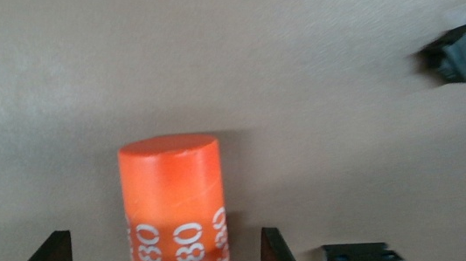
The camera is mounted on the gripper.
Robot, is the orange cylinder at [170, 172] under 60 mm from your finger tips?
Yes
